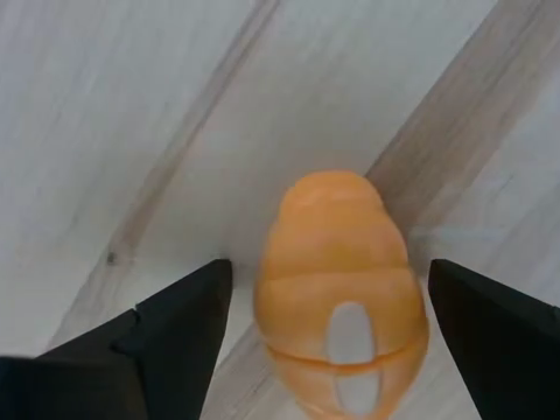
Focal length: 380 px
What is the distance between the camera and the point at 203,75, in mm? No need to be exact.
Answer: 92 millimeters.
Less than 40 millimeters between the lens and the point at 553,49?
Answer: No.
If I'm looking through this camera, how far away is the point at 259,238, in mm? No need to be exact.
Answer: 105 millimeters.
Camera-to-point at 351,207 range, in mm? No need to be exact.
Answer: 89 millimeters.
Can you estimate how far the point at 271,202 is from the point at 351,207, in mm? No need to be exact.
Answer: 23 millimeters.
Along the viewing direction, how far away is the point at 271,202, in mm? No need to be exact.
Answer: 102 millimeters.
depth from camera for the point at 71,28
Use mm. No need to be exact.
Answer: 89 millimeters.
